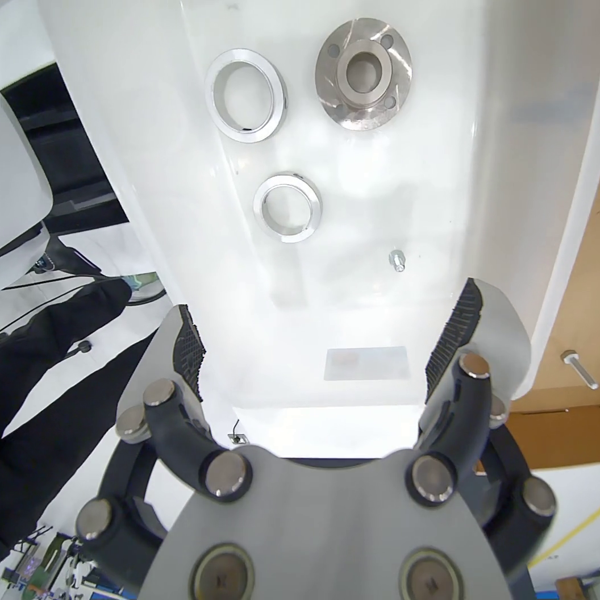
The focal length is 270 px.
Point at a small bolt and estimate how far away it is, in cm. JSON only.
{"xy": [398, 262], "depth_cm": 21.1}
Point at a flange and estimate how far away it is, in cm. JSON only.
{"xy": [362, 73], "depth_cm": 14.5}
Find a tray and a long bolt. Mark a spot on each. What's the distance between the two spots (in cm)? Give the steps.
Tray: pixel (573, 226), depth ≈ 10.6 cm
Long bolt: pixel (578, 370), depth ≈ 24.7 cm
Difference across the image ≈ 17.3 cm
Depth difference = 24.7 - 10.6 = 14.1 cm
Straight-line distance = sqrt(difference across the image^2 + depth difference^2) = sqrt(17.3^2 + 14.1^2) = 22.3 cm
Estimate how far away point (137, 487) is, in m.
0.070
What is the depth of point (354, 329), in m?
0.271
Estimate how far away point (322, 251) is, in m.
0.225
